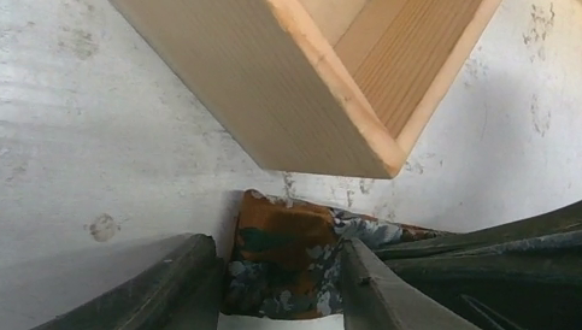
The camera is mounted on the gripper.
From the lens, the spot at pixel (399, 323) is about 8.3 cm away.
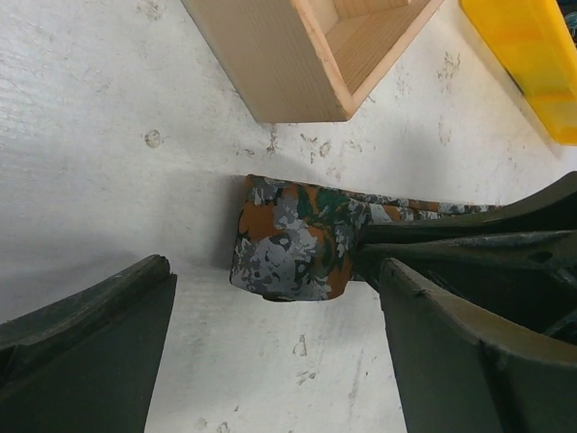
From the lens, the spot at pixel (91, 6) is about 13.8 cm away.
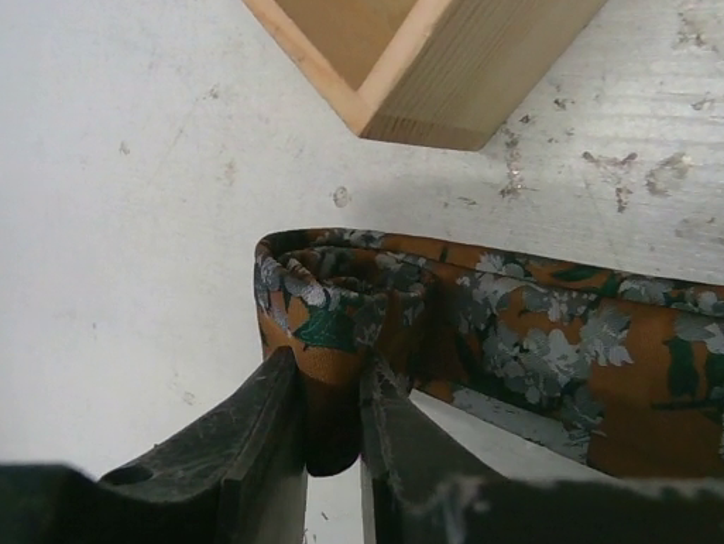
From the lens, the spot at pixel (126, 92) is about 28.3 cm away.
